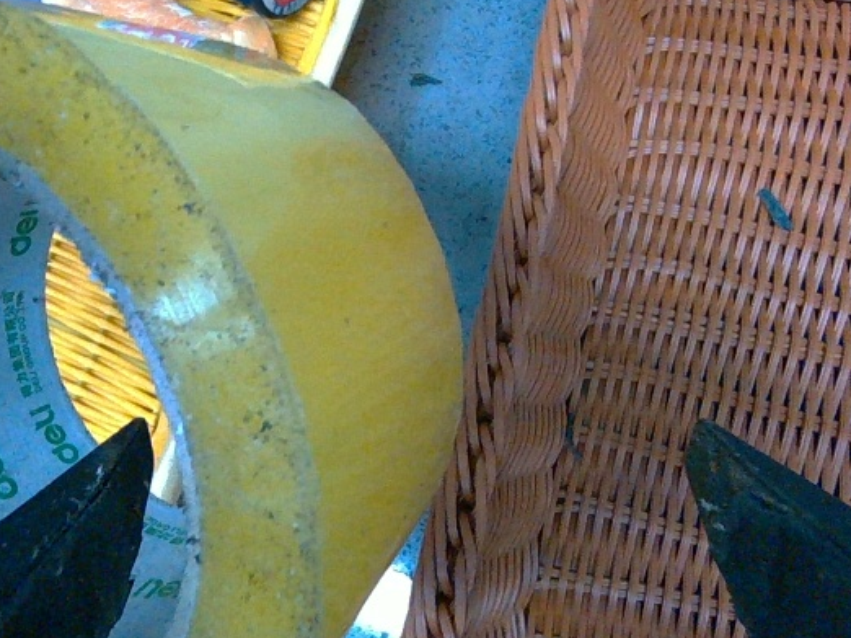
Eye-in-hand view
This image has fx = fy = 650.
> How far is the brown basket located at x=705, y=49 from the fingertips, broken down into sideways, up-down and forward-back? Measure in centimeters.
12.3 centimeters right, then 2.7 centimeters up, then 17.9 centimeters forward
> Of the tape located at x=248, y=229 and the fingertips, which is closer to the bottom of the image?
the fingertips
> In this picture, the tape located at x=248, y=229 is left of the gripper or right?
left
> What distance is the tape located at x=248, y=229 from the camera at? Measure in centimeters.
6.4 centimeters
